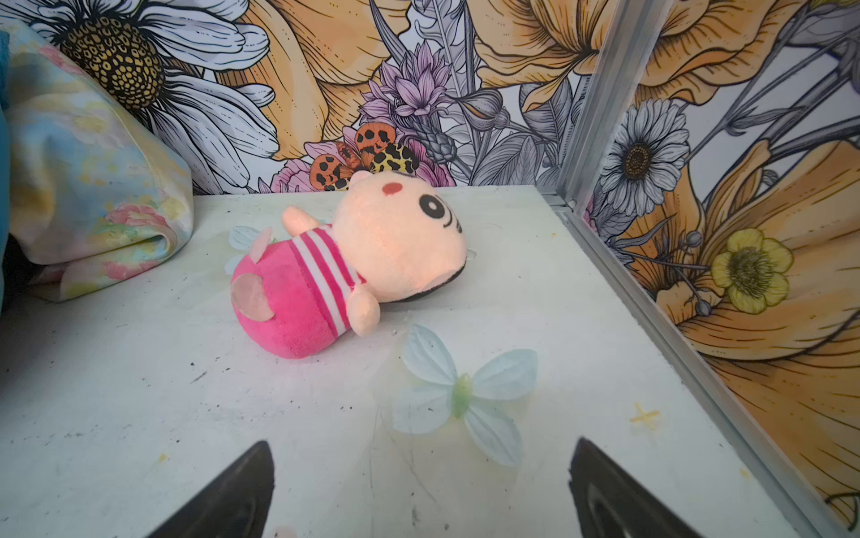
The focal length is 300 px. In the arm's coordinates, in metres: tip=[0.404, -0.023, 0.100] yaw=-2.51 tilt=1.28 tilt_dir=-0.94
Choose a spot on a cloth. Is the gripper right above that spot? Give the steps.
Cloth: at (103, 217)
Going straight down, the gripper lands at: (417, 525)
Error right in the picture ≈ -0.290 m
Error up in the picture ≈ 0.211 m
Picture right, in the arm's axes = (cos(yaw), sin(yaw)) = (cos(-2.51), sin(-2.51)) = (-0.807, -0.590)
Picture up, in the arm's axes = (-sin(yaw), cos(yaw)) = (0.590, -0.807)
Move = error right × picture right + error up × picture up = -0.290 × (-0.807, -0.590) + 0.211 × (0.590, -0.807) = (0.359, 0.001) m
Goal = tip + move = (0.404, -0.023) + (0.359, 0.001) = (0.763, -0.022) m
Length of the move = √(0.359² + 0.001²) = 0.359 m
Lined up (within 0.02 m)? 0.359 ≥ 0.02, so no
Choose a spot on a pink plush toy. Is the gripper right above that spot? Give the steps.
Pink plush toy: at (311, 284)
Going straight down, the gripper lands at: (417, 525)
Error right in the picture ≈ -0.069 m
Error up in the picture ≈ 0.110 m
Picture right, in the arm's axes = (cos(yaw), sin(yaw)) = (cos(-2.51), sin(-2.51)) = (-0.807, -0.590)
Picture up, in the arm's axes = (-sin(yaw), cos(yaw)) = (0.590, -0.807)
Move = error right × picture right + error up × picture up = -0.069 × (-0.807, -0.590) + 0.110 × (0.590, -0.807) = (0.121, -0.048) m
Goal = tip + move = (0.404, -0.023) + (0.121, -0.048) = (0.525, -0.071) m
Length of the move = √(0.121² + (-0.048)²) = 0.130 m
Lined up (within 0.02 m)? 0.130 ≥ 0.02, so no
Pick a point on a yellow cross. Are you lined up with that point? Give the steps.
Yellow cross: at (646, 417)
Going straight down, the gripper lands at: (417, 525)
Error right in the picture ≈ 0.156 m
Error up in the picture ≈ 0.054 m
Picture right, in the arm's axes = (cos(yaw), sin(yaw)) = (cos(-2.51), sin(-2.51)) = (-0.807, -0.590)
Picture up, in the arm's axes = (-sin(yaw), cos(yaw)) = (0.590, -0.807)
Move = error right × picture right + error up × picture up = 0.156 × (-0.807, -0.590) + 0.054 × (0.590, -0.807) = (-0.094, -0.136) m
Goal = tip + move = (0.404, -0.023) + (-0.094, -0.136) = (0.310, -0.159) m
Length of the move = √((-0.094)² + (-0.136)²) = 0.165 m
Lined up (within 0.02 m)? 0.165 ≥ 0.02, so no
